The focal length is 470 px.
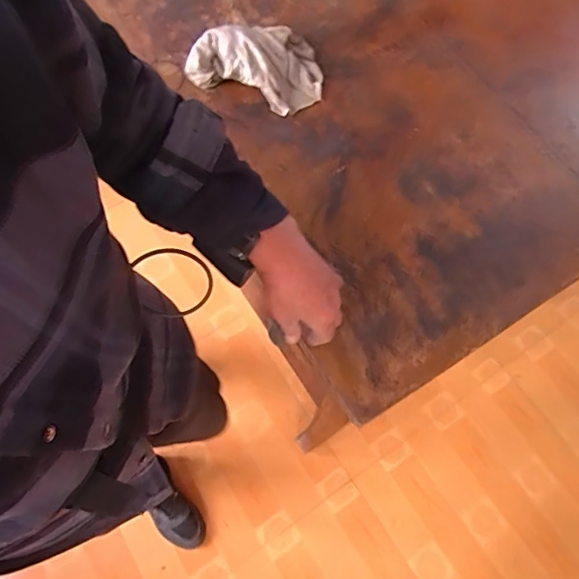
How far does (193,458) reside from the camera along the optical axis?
52.22 inches

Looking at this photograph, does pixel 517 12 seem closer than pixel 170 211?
No

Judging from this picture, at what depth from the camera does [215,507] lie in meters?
1.288

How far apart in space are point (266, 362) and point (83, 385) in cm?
109.2

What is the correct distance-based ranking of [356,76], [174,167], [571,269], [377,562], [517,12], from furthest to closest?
[377,562] > [517,12] > [356,76] > [571,269] > [174,167]

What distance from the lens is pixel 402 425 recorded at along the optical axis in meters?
1.389

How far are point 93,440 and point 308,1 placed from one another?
89.4cm

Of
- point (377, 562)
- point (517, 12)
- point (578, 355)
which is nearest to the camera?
point (517, 12)

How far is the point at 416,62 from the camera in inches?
34.18

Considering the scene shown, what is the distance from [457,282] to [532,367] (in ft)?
3.257

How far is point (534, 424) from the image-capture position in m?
1.427

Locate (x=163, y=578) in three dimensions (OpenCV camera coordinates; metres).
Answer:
(-0.321, 0.735, 1.203)

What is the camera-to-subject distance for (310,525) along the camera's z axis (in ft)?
4.190

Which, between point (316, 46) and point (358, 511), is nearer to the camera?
point (316, 46)

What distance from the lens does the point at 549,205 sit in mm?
757

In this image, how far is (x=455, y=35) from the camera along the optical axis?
0.915 m

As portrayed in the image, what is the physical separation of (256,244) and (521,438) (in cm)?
128.1

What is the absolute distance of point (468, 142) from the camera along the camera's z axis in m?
0.799

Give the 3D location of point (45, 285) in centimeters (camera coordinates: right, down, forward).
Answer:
(-13.4, -0.2, 26.0)

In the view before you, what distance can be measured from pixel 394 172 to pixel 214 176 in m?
0.426

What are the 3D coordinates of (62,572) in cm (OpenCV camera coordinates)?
(-56.2, 70.3, 117.3)

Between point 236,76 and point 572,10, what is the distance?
2.264ft

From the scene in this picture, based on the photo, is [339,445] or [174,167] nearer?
[174,167]
